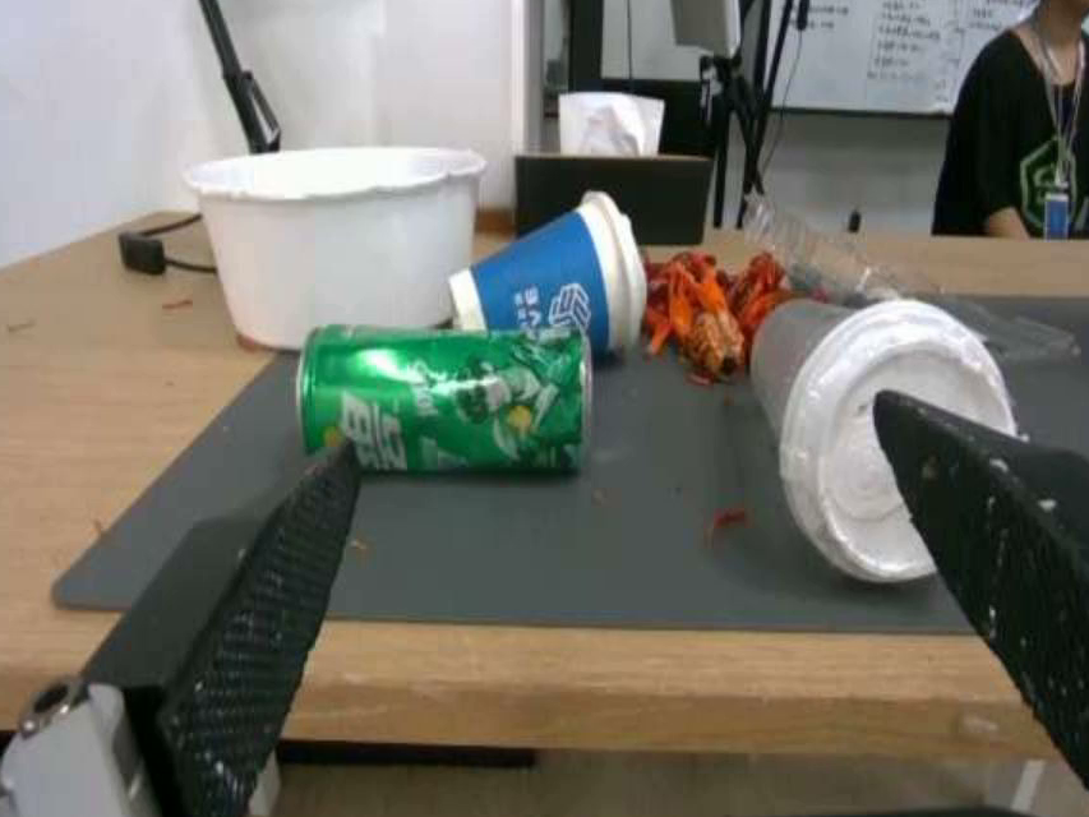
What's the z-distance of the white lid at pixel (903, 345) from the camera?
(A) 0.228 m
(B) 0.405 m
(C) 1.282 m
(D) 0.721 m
(A) 0.228 m
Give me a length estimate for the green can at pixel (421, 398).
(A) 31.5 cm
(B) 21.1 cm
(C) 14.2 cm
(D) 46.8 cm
(C) 14.2 cm
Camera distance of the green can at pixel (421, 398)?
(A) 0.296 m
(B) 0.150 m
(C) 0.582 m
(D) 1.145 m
(A) 0.296 m
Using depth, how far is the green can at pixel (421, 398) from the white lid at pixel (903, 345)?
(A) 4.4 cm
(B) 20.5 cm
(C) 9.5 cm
(B) 20.5 cm
